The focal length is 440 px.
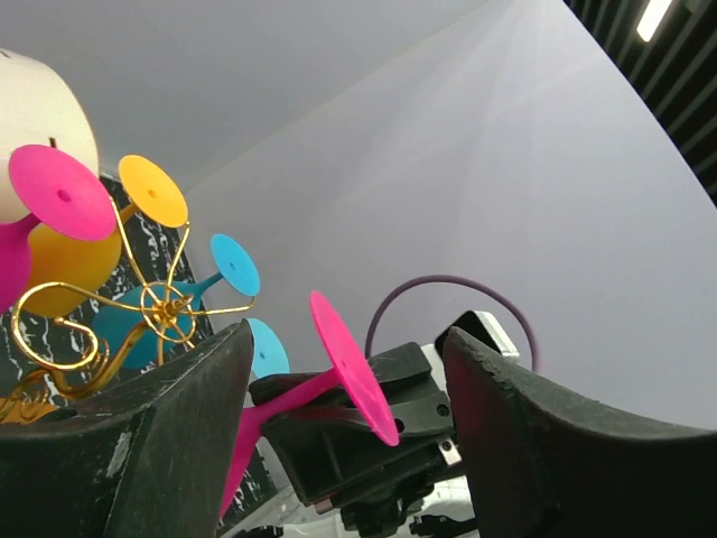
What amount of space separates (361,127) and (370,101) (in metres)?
0.061

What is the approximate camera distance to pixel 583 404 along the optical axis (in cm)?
7.9

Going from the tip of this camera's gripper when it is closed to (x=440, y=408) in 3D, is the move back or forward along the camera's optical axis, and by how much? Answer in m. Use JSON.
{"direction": "forward", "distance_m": 0.103}

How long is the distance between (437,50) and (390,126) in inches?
7.28

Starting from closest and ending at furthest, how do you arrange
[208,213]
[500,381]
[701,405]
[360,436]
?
[500,381]
[360,436]
[701,405]
[208,213]

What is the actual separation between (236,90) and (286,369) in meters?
0.647

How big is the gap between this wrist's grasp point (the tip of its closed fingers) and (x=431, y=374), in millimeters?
141

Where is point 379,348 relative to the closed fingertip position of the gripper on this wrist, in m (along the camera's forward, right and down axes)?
(0.736, 0.060, 0.134)

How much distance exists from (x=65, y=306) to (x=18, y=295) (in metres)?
0.092

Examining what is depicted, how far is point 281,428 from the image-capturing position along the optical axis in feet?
0.623

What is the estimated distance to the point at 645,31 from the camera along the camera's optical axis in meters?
2.420

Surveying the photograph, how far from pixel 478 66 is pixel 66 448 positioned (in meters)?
0.980

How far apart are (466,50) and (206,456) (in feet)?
3.200

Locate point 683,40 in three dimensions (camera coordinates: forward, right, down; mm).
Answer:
(2225, 1712, -1186)

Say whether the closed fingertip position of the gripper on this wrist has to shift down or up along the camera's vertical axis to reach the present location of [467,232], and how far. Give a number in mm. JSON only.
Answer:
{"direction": "up", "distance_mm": 95}

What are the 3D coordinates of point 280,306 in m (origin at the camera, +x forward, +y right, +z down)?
(0.972, -0.154, 0.076)

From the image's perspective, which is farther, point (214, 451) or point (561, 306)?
point (561, 306)

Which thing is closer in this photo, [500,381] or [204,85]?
[500,381]

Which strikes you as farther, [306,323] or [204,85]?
[306,323]

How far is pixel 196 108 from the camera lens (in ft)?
2.848

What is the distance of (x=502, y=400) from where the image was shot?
0.277 ft

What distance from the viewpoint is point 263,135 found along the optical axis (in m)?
1.027

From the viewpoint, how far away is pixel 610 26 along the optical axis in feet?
8.726

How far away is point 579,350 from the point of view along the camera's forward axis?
2.491ft

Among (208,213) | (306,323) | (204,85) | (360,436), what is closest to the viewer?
(360,436)

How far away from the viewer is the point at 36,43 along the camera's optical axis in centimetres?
62.6

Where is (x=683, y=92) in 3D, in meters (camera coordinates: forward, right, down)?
(2.358, 1.817, -0.978)
